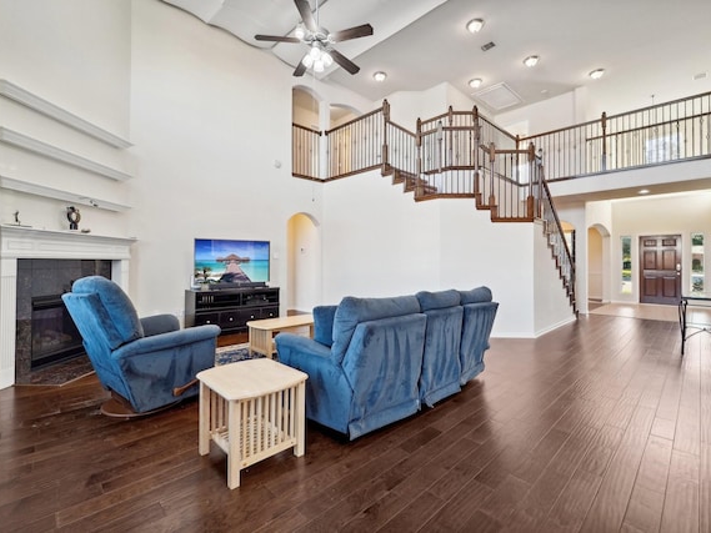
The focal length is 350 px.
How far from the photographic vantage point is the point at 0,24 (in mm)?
3082

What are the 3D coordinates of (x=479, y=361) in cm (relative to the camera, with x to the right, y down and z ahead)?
(122, 94, 343)

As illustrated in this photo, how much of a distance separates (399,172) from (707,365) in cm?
497

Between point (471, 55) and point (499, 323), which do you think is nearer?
point (499, 323)

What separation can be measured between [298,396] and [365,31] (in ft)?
13.3

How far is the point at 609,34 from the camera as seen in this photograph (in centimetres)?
603

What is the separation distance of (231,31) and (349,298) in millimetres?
6030

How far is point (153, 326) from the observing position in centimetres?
328

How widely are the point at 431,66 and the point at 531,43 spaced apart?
6.03 feet

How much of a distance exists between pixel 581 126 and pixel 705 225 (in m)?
4.89

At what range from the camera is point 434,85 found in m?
7.91

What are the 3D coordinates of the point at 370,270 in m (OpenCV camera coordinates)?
(0.28, 0.07, 6.54)

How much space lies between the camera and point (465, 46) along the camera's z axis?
6.46m

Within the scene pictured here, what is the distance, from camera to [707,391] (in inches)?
124

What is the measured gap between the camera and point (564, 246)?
6.78 meters

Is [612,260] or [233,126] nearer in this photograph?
[233,126]

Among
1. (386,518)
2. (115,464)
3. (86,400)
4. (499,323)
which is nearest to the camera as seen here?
(386,518)

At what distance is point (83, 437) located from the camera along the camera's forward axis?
227 cm

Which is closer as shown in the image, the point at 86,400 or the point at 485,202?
the point at 86,400

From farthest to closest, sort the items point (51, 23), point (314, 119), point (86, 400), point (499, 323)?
point (314, 119), point (499, 323), point (51, 23), point (86, 400)

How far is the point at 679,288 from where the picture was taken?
9303mm

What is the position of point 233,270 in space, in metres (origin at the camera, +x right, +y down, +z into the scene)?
(-2.07, 0.06, 5.80)

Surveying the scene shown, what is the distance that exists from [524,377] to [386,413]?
1869 mm
